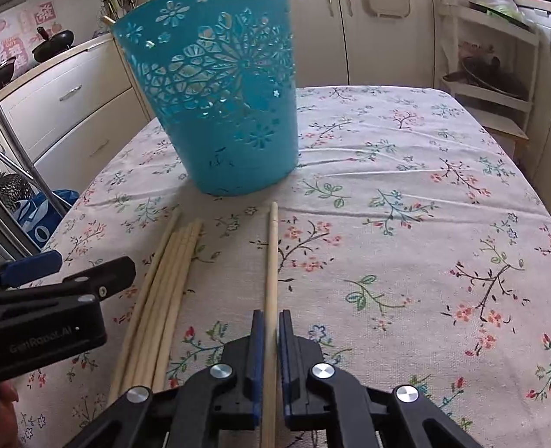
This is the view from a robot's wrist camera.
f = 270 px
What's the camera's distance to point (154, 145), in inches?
Approx. 13.1 inches.
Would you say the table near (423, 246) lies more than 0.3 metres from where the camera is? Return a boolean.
False
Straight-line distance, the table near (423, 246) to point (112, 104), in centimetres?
Approx. 151.2 centimetres.
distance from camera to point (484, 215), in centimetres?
Approx. 15.1 centimetres.
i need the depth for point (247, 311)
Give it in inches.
Approx. 5.4 inches.
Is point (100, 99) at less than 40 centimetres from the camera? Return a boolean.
False
